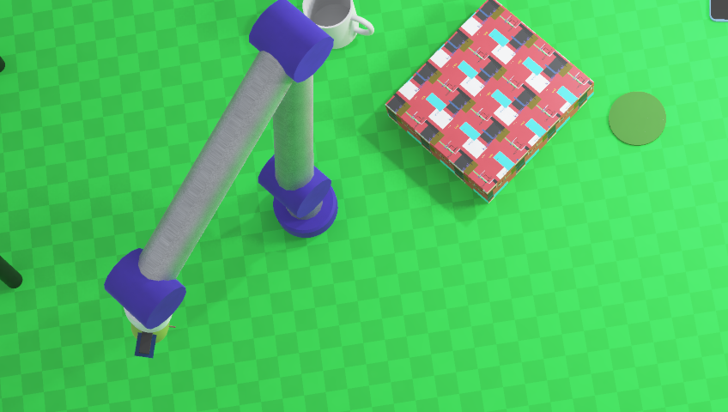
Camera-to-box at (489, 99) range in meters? 3.08 meters.
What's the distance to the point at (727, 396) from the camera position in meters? 2.97 meters.
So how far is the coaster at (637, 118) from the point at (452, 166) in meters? 0.31 meters.
